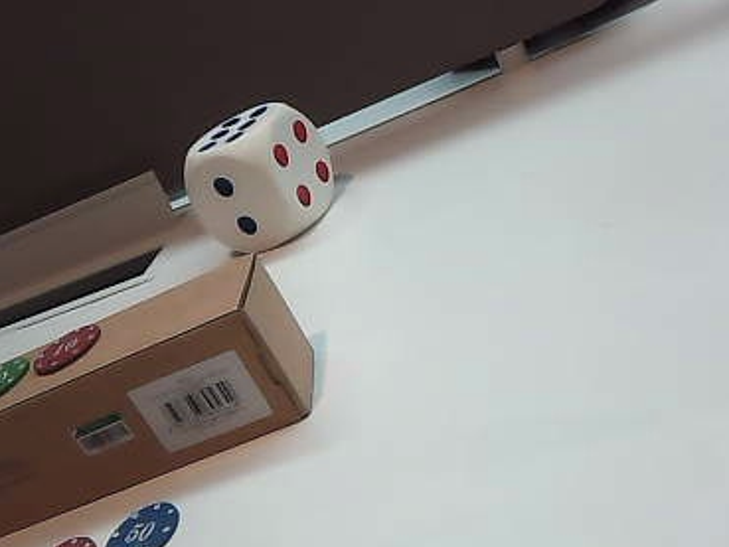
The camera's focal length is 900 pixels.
> At which pixel can you see the blue chip, and how far away, in mm?
(143, 534), 405 mm
> Can you tell how far point (607, 417) is from the camera?
335 mm.
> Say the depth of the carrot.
I can't answer that: there isn't a carrot in the photo.
> Find a white die and give the pixel.
(261, 172)
